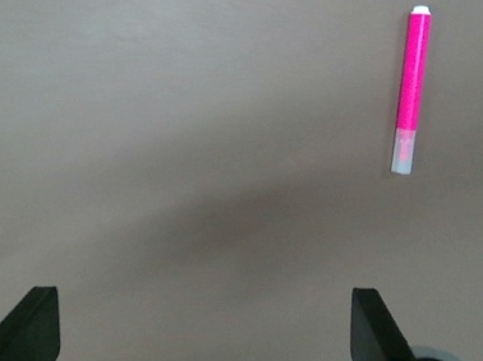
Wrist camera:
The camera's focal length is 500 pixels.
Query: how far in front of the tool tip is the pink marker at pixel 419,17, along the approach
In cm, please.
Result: About 22.1 centimeters
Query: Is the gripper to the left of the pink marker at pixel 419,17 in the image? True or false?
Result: True
